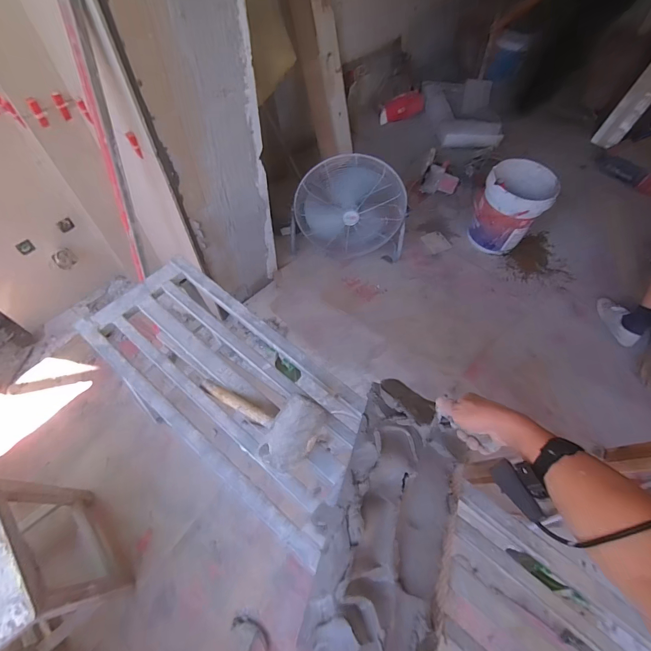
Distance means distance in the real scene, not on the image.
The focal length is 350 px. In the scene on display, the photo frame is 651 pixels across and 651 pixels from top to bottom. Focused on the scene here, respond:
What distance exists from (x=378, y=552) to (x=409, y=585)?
0.205 feet

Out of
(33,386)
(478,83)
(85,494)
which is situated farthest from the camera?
(478,83)

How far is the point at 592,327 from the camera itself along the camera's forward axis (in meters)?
1.492

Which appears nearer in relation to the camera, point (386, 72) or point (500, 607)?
point (500, 607)

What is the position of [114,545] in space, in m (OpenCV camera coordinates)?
(-0.630, 0.659, 1.046)

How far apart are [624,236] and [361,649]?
6.166ft

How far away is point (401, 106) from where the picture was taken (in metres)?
1.986

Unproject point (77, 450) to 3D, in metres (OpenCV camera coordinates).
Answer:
(-0.843, 0.423, 1.185)

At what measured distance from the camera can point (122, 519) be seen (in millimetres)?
1087

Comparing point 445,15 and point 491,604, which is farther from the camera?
point 445,15

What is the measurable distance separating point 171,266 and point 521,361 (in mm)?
1319

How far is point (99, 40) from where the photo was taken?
0.669 metres

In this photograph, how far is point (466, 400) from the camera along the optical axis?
0.535 meters

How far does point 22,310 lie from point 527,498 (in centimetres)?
175.3

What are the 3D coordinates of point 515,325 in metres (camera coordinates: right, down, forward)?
(0.788, 0.001, 1.448)

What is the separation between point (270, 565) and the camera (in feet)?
3.521

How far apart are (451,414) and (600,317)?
1352 mm

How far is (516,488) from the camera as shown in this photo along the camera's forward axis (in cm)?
42.0

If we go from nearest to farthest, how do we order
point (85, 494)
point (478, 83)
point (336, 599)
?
point (336, 599), point (85, 494), point (478, 83)

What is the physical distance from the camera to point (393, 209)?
1419mm

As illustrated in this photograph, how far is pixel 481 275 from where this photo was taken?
1.621 meters

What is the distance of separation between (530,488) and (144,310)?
78.2cm

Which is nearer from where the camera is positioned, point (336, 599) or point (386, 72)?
point (336, 599)
